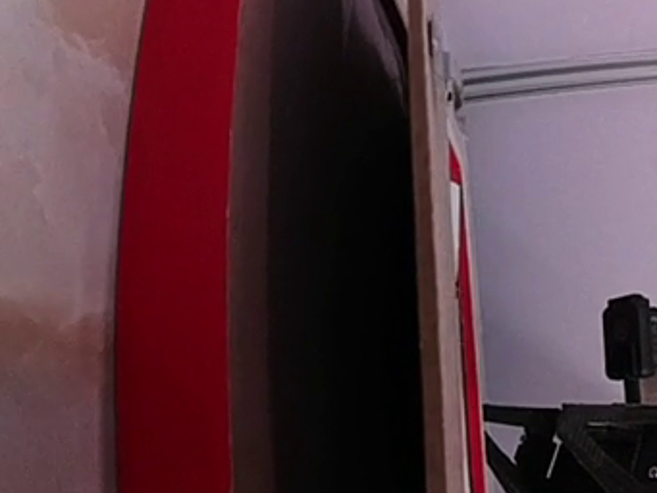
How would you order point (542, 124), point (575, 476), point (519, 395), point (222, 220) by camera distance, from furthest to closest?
point (542, 124)
point (519, 395)
point (575, 476)
point (222, 220)

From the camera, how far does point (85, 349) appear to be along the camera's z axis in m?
0.10

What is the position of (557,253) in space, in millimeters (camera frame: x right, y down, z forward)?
(254, 7, 727)

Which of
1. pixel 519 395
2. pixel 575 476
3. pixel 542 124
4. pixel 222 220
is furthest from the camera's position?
pixel 542 124

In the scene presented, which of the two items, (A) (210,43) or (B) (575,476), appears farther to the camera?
(B) (575,476)

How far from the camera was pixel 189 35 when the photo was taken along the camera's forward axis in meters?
0.11

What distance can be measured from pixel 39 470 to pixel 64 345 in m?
0.02

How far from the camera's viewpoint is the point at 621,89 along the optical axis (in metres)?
0.74

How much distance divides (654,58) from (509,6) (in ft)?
0.70

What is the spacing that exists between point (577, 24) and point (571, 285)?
288 millimetres

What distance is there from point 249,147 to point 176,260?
0.02m

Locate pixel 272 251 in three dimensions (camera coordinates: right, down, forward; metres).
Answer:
(-0.010, 0.001, 0.118)

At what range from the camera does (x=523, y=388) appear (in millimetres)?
707

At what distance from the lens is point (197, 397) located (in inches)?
3.79

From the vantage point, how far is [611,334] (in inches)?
16.05

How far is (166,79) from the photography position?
0.11m

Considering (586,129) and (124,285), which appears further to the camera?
(586,129)

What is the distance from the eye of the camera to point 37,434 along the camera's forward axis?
82 mm

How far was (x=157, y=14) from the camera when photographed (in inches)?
4.61

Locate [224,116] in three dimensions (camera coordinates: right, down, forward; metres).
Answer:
(-0.017, -0.021, 0.107)

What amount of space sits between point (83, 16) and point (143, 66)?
17mm

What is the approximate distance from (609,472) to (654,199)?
47.8cm
